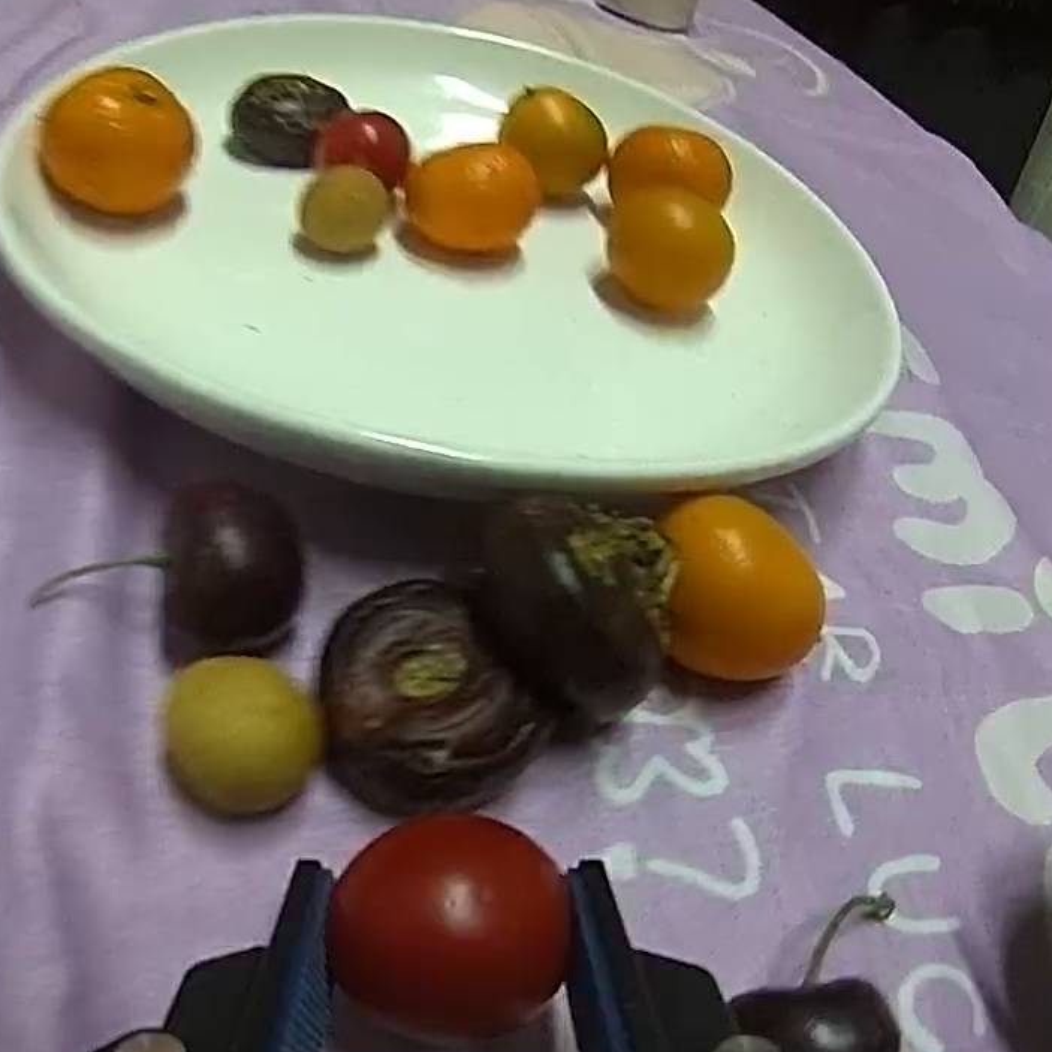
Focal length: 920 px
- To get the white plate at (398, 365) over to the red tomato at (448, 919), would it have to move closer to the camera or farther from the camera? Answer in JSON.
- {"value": "closer"}
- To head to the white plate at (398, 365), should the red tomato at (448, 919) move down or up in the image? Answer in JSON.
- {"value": "up"}
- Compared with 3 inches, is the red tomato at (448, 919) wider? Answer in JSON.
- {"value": false}
